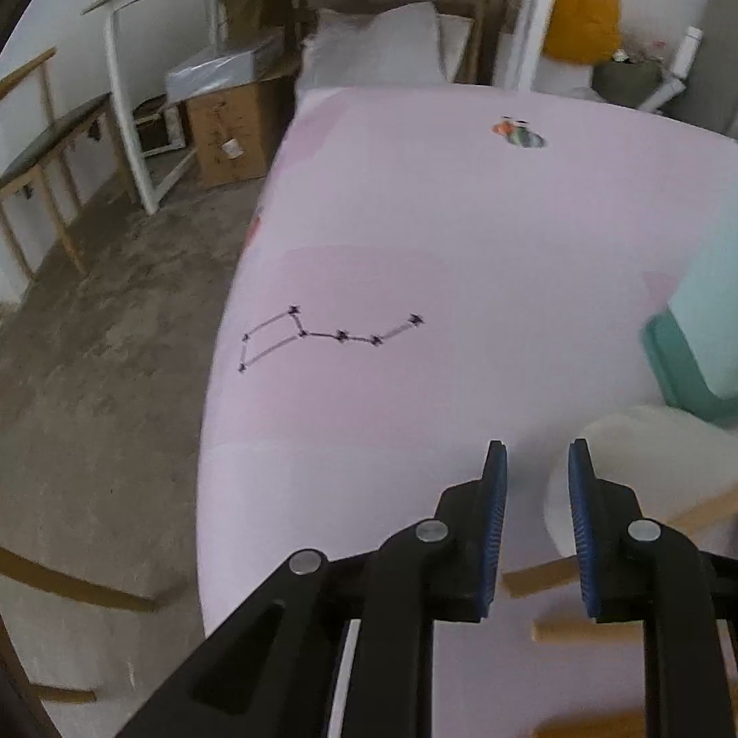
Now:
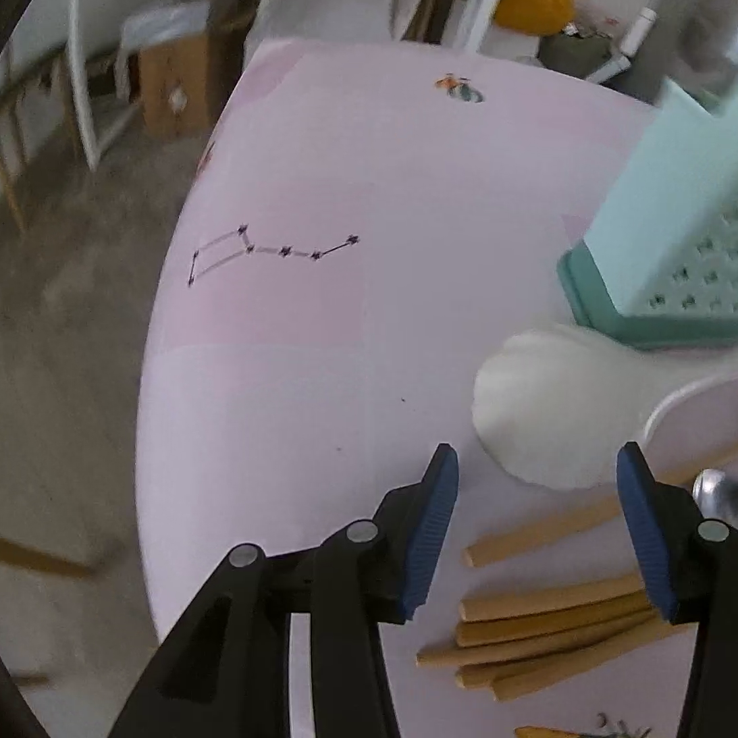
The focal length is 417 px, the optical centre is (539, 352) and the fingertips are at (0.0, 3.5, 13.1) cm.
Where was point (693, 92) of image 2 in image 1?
out of view
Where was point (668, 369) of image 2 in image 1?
out of view
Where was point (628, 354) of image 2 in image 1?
[721, 439]
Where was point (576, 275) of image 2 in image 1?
[663, 347]
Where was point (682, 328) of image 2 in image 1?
out of view
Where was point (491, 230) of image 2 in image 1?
[569, 300]
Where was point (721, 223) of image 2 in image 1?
out of view
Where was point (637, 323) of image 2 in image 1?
[730, 401]
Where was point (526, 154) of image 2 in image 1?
[599, 205]
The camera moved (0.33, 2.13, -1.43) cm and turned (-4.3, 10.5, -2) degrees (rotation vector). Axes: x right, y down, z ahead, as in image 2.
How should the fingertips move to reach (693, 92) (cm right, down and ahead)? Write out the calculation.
Same point in image 1: out of view, so can't triangulate
Estimated depth ≈ 11.6 cm
Right of the camera ≈ 5.3 cm
Down from the camera ≈ -9.0 cm
Offset = (right, down, depth) − fingertips = (5.3, -9.0, 11.6) − (0.0, 3.5, 13.1) = (5.3, -12.5, -1.5) cm
Would the fingertips close on that exact spot? no
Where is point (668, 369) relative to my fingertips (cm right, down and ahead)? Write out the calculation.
Same point in image 1: out of view, so can't triangulate
Estimated depth ≈ 17.9 cm
Right of the camera ≈ 5.7 cm
Down from the camera ≈ 0.8 cm
Offset = (right, down, depth) − fingertips = (5.7, 0.8, 17.9) − (0.0, 3.5, 13.1) = (5.7, -2.7, 4.8) cm
Would the fingertips close on that exact spot? no
